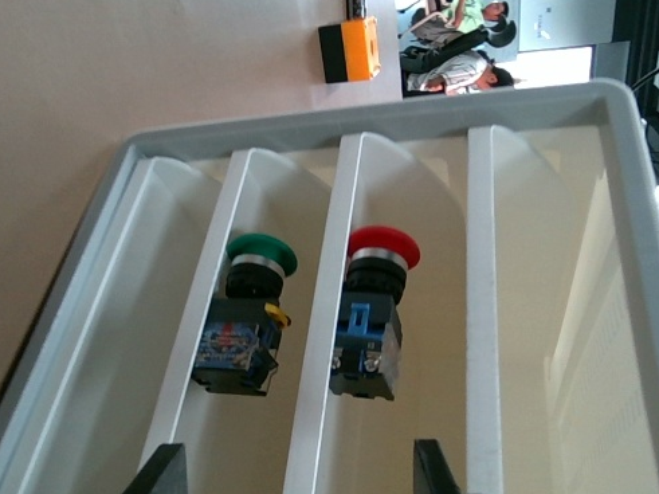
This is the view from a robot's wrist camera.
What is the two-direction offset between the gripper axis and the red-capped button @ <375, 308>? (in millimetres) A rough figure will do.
29 mm right, 37 mm up
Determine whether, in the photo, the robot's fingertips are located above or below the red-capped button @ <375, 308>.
below
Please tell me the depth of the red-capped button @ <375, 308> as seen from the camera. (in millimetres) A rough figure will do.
236 mm
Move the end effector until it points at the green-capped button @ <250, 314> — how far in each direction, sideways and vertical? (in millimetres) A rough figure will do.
29 mm left, 32 mm up
